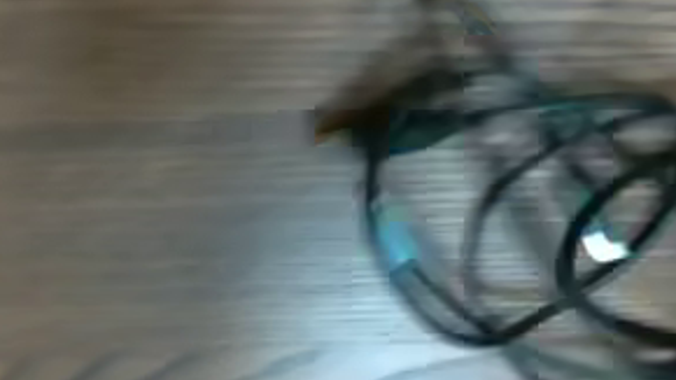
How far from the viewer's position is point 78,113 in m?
0.24

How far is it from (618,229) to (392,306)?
8.1 cm

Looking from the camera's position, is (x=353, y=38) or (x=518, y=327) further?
(x=518, y=327)

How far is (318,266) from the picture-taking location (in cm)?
26.2

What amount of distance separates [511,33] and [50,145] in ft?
0.49

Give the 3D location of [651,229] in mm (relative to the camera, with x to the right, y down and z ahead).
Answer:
(106, 14, 257)

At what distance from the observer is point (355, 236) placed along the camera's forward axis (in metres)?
0.26

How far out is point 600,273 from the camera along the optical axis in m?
0.26

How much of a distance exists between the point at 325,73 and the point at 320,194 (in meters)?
0.04

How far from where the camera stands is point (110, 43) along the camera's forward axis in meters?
0.23

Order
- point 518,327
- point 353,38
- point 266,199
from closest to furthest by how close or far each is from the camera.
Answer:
point 353,38 → point 266,199 → point 518,327

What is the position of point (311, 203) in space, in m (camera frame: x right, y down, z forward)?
(-0.009, 0.005, 0.252)

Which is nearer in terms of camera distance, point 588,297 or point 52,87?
point 52,87

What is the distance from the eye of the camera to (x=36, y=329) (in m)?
0.27

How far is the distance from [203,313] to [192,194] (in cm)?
4.7

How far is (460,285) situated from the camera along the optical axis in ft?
0.87

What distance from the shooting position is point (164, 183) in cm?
24.9

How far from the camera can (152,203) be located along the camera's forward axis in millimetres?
252

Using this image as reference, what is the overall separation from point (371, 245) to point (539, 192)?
5.8cm

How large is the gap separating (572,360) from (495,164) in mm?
87

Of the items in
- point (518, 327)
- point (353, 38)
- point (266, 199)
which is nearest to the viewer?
point (353, 38)

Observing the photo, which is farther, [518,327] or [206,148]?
[518,327]

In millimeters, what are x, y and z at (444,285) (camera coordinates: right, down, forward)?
(37, 34, 266)
